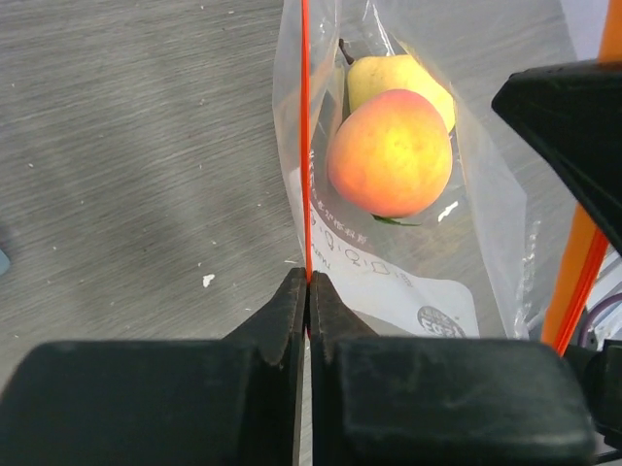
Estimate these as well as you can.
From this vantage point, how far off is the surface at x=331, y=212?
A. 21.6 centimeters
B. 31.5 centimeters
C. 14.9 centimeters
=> B
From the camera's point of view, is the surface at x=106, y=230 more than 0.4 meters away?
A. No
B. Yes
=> A
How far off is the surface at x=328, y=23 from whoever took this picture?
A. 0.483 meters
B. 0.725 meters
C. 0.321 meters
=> C
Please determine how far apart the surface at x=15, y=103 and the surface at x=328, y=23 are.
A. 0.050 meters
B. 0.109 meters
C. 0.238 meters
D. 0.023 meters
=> C
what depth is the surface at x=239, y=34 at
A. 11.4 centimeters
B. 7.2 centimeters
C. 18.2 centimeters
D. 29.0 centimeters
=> D
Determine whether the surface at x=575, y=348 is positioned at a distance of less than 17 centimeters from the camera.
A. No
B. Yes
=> A
